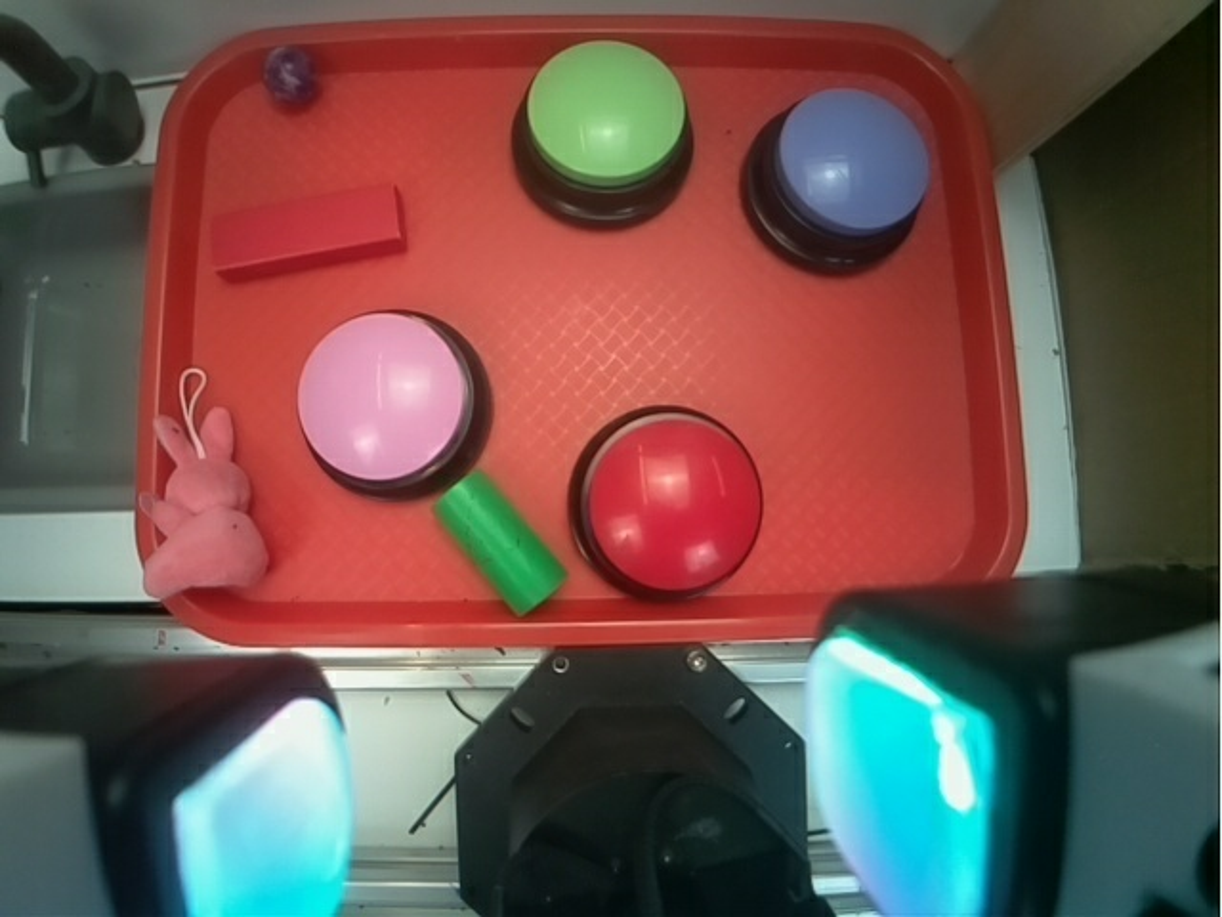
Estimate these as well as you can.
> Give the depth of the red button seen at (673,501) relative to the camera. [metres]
0.254m
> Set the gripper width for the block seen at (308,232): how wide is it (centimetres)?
3.1cm
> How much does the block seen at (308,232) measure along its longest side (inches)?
3.7in
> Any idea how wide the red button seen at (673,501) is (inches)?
3.2in
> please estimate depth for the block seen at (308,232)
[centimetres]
28.5cm
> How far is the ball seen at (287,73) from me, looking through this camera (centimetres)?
28.5cm
